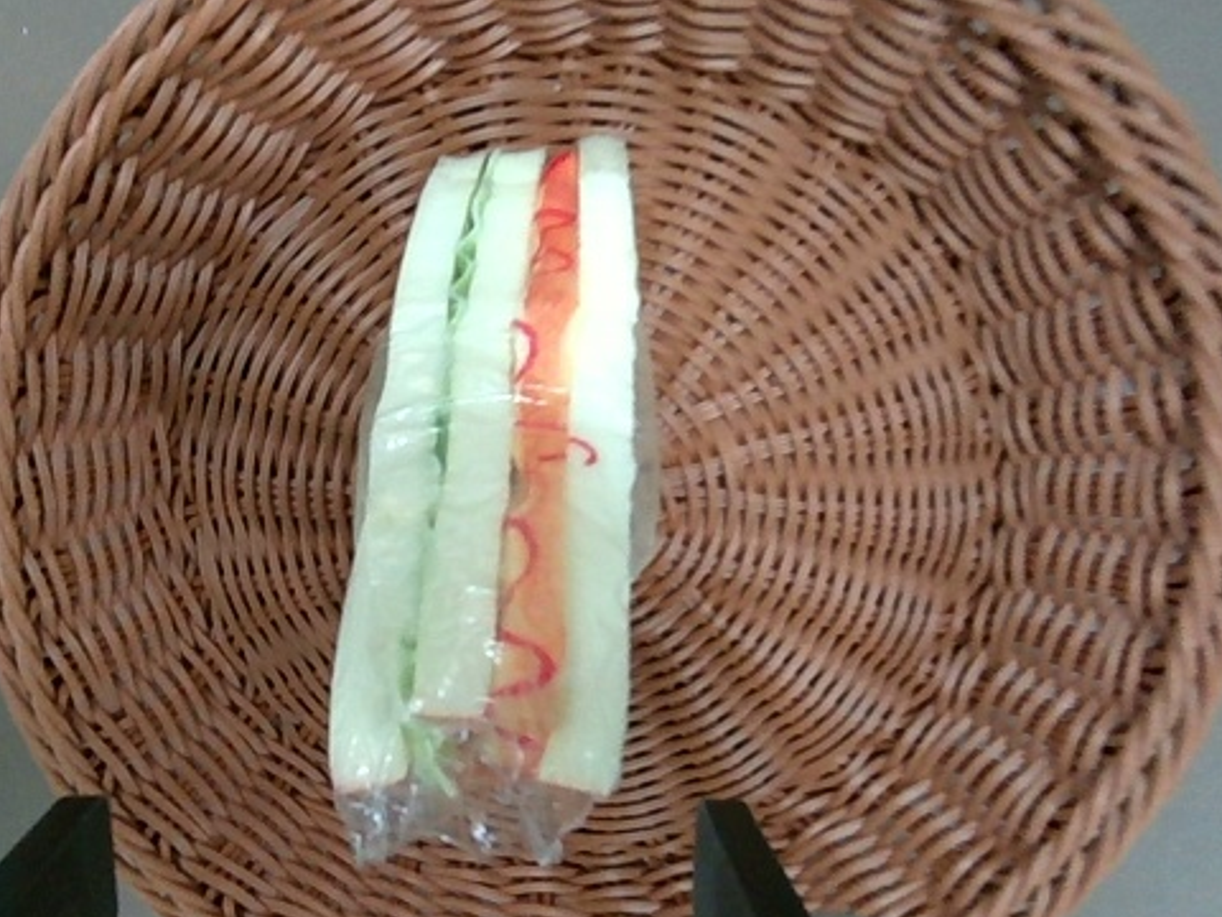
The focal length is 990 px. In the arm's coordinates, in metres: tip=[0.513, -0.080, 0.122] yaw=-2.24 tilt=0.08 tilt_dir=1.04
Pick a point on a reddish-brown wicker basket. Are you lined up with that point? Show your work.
Reddish-brown wicker basket: at (989, 334)
Where the gripper would land: (412, 813)
Gap right in the picture ≈ 0.130 m
Gap up in the picture ≈ 0.076 m
Picture right, in the arm's axes = (cos(yaw), sin(yaw)) = (cos(-2.24), sin(-2.24)) = (-0.620, -0.784)
Picture up, in the arm's axes = (-sin(yaw), cos(yaw)) = (0.784, -0.620)
Move = gap right × picture right + gap up × picture up = 0.130 × (-0.620, -0.784) + 0.076 × (0.784, -0.620) = (-0.021, -0.149) m
New position = tip + move = (0.513, -0.080) + (-0.021, -0.149) = (0.492, -0.229) m
Distance to move = √((-0.021)² + (-0.149)²) = 0.150 m
Lined up (within 0.02 m)? 0.150 ≥ 0.02, so no
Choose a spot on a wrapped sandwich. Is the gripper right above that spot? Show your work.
Wrapped sandwich: at (497, 508)
Where the gripper would land: (412, 813)
Gap right in the picture ≈ 0.013 m
Gap up in the picture ≈ 0.048 m
Picture right, in the arm's axes = (cos(yaw), sin(yaw)) = (cos(-2.24), sin(-2.24)) = (-0.620, -0.784)
Picture up, in the arm's axes = (-sin(yaw), cos(yaw)) = (0.784, -0.620)
Move = gap right × picture right + gap up × picture up = 0.013 × (-0.620, -0.784) + 0.048 × (0.784, -0.620) = (0.030, -0.040) m
New position = tip + move = (0.513, -0.080) + (0.030, -0.040) = (0.543, -0.120) m
Distance to move = √(0.030² + (-0.040)²) = 0.050 m
Lined up (within 0.02 m)? 0.050 ≥ 0.02, so no
